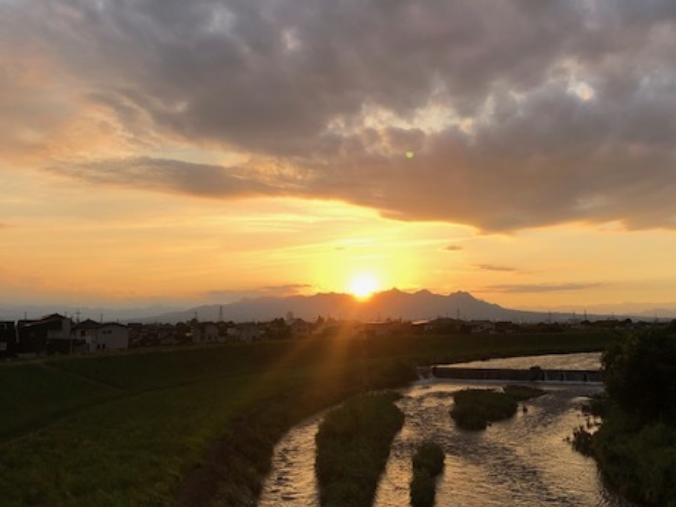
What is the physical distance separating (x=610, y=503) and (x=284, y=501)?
19293 mm

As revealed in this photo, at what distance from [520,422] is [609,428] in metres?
15.6

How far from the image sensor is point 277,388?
250 feet

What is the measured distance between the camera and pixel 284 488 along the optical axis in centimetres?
4066

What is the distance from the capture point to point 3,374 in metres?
66.4

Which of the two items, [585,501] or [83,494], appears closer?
[83,494]

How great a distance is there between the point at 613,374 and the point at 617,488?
1622 centimetres

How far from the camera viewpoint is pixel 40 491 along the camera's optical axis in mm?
29838

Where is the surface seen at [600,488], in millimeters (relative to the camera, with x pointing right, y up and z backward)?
(16812, -15084, -39288)

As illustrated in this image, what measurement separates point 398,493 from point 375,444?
446 inches

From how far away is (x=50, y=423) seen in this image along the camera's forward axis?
49882 mm

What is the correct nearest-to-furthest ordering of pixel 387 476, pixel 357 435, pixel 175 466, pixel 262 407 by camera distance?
pixel 175 466 < pixel 387 476 < pixel 357 435 < pixel 262 407

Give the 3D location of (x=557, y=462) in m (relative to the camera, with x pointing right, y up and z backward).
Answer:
(16.67, -15.84, -46.68)

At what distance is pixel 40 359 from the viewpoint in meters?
80.8

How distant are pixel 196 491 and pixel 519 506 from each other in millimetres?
18246

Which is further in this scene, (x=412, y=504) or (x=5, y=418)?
(x=5, y=418)

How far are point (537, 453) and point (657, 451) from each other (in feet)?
42.5

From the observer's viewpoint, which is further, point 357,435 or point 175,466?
point 357,435

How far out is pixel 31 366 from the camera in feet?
240

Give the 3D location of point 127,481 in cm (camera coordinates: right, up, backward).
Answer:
(-1034, -1126, -3204)

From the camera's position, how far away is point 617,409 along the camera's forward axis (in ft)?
184

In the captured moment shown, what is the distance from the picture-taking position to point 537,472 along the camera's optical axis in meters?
43.9

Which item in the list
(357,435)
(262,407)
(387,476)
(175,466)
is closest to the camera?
(175,466)
